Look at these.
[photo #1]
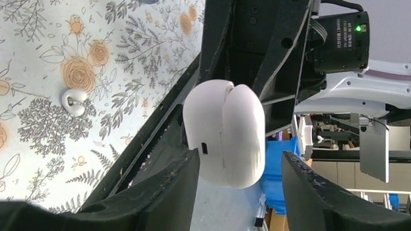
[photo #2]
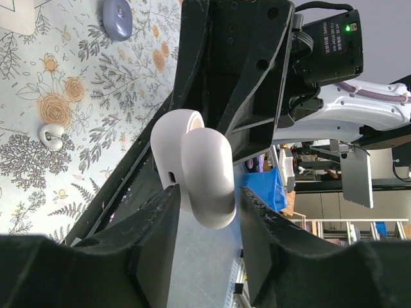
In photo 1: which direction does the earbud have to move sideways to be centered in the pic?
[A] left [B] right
[B]
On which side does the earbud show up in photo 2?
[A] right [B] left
[B]
